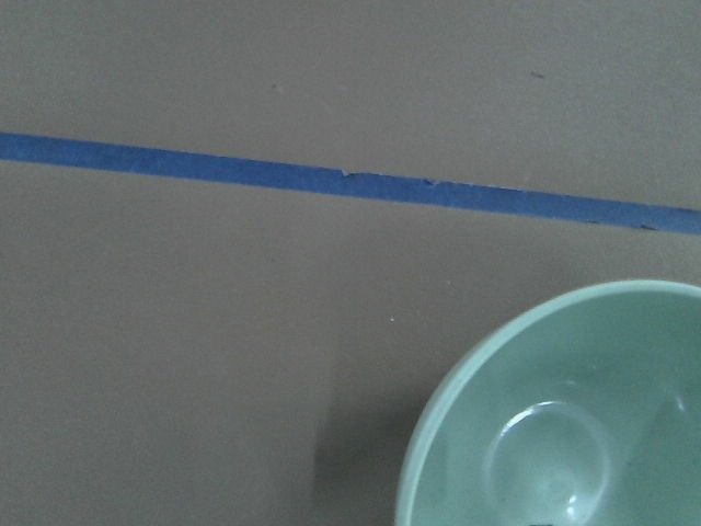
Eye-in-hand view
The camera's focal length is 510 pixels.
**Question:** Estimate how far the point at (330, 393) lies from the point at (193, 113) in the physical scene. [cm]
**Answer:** About 11.2 cm.

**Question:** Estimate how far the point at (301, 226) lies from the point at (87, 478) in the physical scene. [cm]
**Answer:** About 11.1 cm.

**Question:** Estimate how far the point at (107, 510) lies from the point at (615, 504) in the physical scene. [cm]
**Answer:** About 17.2 cm.

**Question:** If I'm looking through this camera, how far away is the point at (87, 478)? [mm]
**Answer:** About 168 mm.

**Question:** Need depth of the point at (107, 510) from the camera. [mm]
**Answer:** About 168 mm.

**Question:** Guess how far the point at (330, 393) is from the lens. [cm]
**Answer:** About 17.9 cm.

